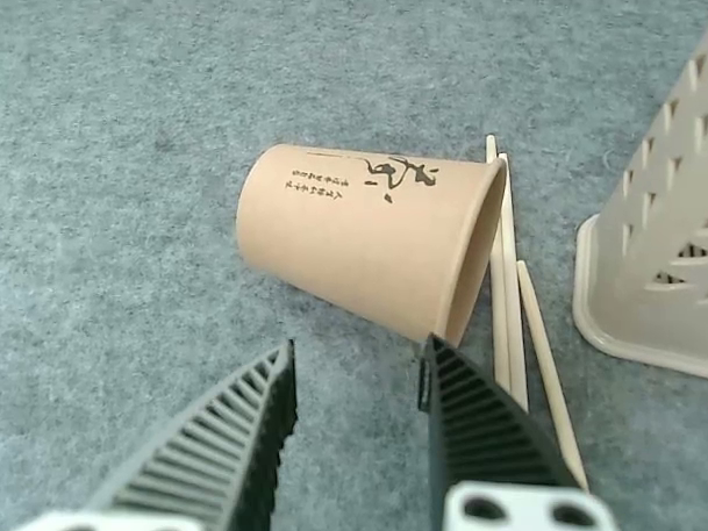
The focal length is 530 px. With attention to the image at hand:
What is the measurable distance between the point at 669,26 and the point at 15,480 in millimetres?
384

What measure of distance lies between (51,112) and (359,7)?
185 millimetres

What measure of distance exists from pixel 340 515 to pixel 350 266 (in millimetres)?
89

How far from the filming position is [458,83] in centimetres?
28.6

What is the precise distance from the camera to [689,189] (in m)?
0.15

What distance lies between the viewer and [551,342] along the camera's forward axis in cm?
21.2

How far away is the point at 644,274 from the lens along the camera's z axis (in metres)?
0.18

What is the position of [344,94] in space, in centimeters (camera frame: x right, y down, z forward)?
(-0.5, -9.2, 28.5)

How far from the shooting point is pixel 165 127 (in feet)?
0.91

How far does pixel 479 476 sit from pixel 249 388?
0.157 feet

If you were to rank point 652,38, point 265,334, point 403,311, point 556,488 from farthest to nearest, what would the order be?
point 652,38 > point 265,334 > point 403,311 > point 556,488

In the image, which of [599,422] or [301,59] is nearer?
[599,422]

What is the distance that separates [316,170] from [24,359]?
14.4 cm

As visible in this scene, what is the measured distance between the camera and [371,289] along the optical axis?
15.9cm

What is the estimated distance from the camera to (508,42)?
0.988ft

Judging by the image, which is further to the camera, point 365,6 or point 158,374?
point 365,6

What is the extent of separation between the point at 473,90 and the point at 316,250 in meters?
0.17

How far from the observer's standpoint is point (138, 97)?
28.6cm

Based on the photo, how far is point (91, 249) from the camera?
23.7 centimetres

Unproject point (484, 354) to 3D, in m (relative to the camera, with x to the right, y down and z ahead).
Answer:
(0.051, 0.035, 0.209)

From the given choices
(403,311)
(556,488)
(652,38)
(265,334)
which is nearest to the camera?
(556,488)

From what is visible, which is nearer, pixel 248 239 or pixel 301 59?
pixel 248 239

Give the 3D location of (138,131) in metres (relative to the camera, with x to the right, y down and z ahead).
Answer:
(-0.112, -0.070, 0.274)
